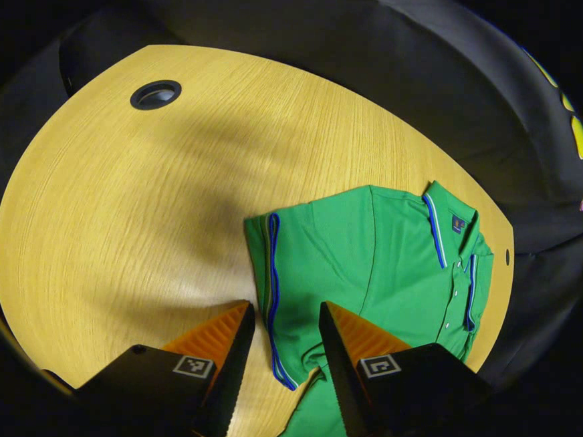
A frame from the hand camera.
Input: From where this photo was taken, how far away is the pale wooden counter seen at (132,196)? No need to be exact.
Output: 12 centimeters
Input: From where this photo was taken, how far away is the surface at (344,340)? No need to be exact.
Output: 9 centimeters
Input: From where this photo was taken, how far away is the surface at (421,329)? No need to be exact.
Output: 17 centimeters
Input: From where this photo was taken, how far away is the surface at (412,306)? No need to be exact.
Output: 17 centimeters
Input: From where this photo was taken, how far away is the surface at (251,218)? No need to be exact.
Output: 14 centimeters
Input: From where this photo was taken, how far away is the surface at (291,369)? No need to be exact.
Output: 12 centimeters
